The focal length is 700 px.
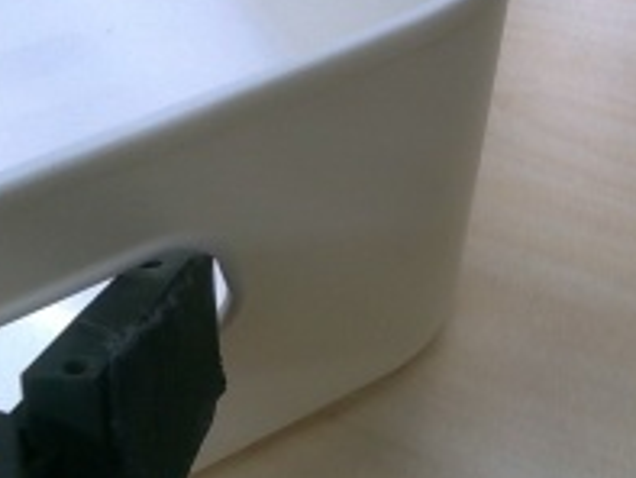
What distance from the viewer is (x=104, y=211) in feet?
0.268

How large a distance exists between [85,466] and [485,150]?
0.161 meters

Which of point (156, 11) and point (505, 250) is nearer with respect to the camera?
point (505, 250)

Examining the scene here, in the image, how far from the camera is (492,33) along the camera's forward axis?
0.092m

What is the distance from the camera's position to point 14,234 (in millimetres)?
79

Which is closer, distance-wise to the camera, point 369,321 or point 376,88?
point 376,88

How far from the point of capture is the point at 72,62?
9.80 inches

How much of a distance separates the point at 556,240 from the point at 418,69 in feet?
0.361

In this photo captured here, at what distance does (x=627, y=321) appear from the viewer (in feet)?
0.539

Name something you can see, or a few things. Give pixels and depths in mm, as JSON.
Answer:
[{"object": "bin wall", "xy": [337, 172], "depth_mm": 93}]

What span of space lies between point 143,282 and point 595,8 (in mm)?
217

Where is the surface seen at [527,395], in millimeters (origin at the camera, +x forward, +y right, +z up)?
(155, 48, -35)

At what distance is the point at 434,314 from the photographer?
156mm

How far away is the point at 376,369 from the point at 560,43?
13.9 centimetres

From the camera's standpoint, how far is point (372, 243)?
0.110 metres

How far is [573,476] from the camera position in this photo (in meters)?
0.143

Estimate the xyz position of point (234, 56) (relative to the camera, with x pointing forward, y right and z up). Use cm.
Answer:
(23.7, -2.7, 6.1)

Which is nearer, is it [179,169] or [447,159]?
[179,169]
